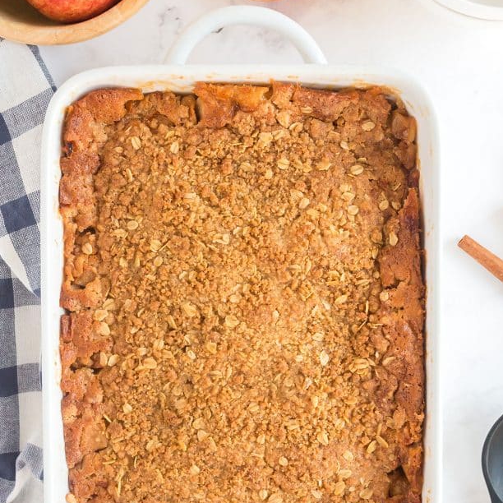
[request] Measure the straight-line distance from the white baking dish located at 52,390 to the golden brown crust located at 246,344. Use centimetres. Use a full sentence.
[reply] Taking depth into account, the white baking dish located at 52,390 and the golden brown crust located at 246,344 are 12.2 cm apart.
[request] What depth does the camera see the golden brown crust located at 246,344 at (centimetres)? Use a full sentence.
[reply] From the look of it, the golden brown crust located at 246,344 is 80.9 cm from the camera.
